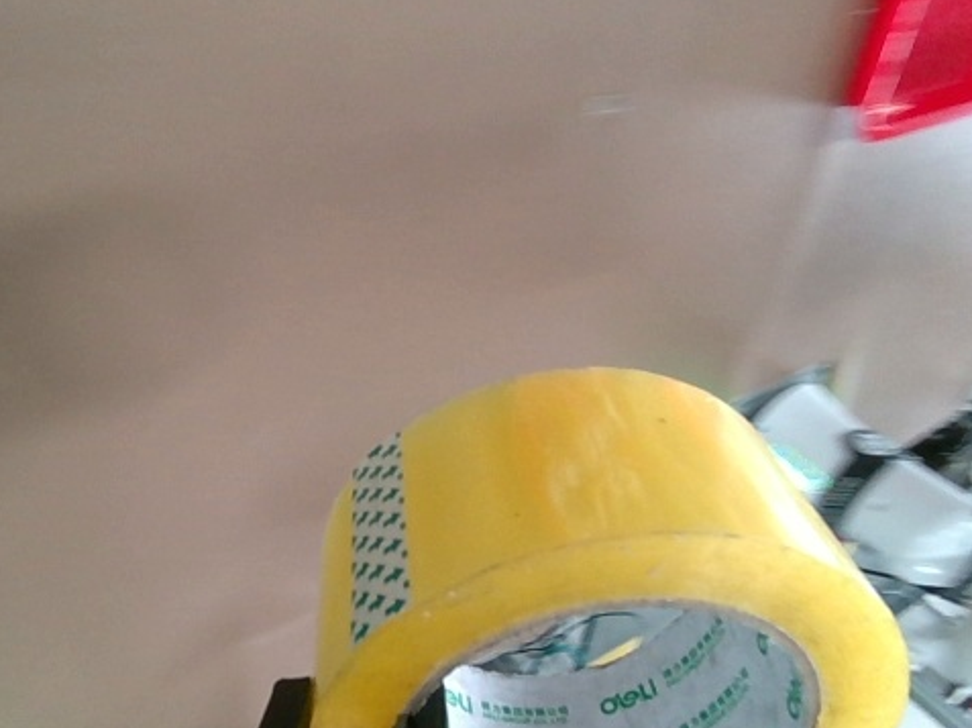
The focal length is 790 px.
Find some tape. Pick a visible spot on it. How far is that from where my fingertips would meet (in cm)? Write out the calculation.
Where the fingertips would meet: at (360, 723), depth ≈ 16.4 cm
Tape: at (577, 553), depth ≈ 11.7 cm
Ahead = object depth - fingertip depth = 11.7 - 16.4 = -4.7 cm
Right of the fingertips ≈ 3.5 cm
Down from the fingertips ≈ -4.3 cm
Straight-line distance = √(ahead² + right² + down²) = √((-4.7)² + 3.5² + (-4.3)²) = 7.3 cm
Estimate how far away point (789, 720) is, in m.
0.16
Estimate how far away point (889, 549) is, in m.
0.85
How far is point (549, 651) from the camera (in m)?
0.20
